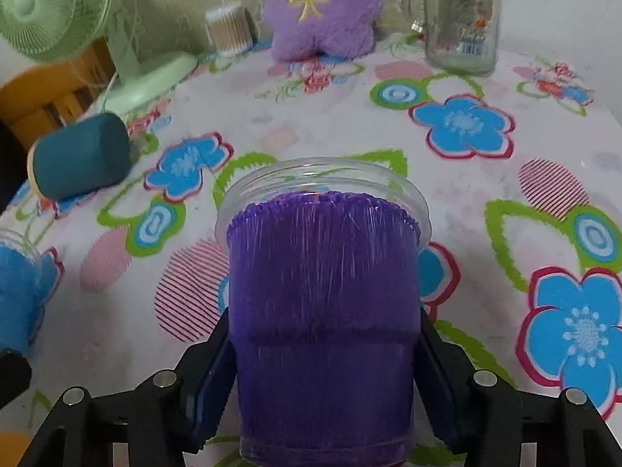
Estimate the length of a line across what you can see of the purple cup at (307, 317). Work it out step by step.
Real size ≈ 5.5 cm
Opposite edges: (229, 325), (420, 308)
Size in the image = √((420 - 229)² + (325 - 308)²) = 192 px
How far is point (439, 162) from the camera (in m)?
0.199
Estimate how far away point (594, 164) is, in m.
0.179
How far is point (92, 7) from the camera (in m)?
0.226
